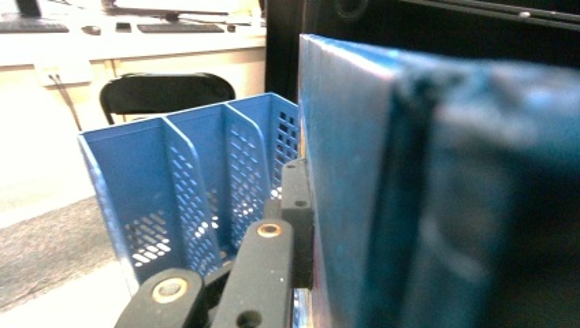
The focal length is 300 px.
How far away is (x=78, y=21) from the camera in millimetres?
1447

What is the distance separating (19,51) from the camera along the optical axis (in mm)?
1095

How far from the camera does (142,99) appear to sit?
101.9cm

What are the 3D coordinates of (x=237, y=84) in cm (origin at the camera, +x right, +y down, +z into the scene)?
(-32.7, -50.4, 187.4)

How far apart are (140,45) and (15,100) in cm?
53.1

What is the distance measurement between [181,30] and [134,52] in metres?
0.353

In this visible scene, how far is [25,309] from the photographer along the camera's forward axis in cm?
40.4

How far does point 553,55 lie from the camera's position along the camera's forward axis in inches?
36.80

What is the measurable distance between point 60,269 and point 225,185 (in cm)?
118.8

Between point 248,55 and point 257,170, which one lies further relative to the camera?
point 248,55

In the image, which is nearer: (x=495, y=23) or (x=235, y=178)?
(x=235, y=178)

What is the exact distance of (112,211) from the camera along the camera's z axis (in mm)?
281

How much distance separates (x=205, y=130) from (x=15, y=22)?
1.537m

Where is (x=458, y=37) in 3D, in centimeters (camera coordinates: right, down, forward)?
(65.9, -49.0, 114.0)

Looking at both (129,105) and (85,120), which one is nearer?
(129,105)

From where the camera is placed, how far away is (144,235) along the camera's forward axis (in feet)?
1.283

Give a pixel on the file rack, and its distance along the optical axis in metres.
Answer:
(185, 185), 0.342 metres

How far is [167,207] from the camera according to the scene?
0.393 meters
